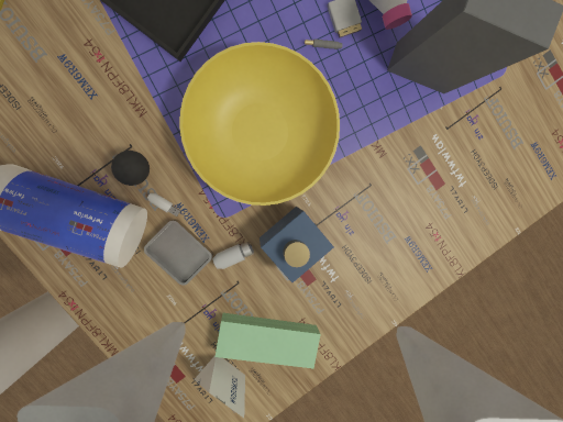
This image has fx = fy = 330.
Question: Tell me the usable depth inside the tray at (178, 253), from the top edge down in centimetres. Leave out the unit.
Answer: 1

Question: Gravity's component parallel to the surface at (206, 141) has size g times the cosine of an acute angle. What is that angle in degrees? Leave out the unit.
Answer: 48

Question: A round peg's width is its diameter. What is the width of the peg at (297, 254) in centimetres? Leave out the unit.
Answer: 3

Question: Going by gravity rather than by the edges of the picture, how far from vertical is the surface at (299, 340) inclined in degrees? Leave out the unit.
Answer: 90

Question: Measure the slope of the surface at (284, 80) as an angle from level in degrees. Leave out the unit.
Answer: 41

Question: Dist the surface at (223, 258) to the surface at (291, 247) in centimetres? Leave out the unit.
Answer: 10

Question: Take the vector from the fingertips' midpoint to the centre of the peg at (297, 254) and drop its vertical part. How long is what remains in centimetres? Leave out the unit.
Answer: 4

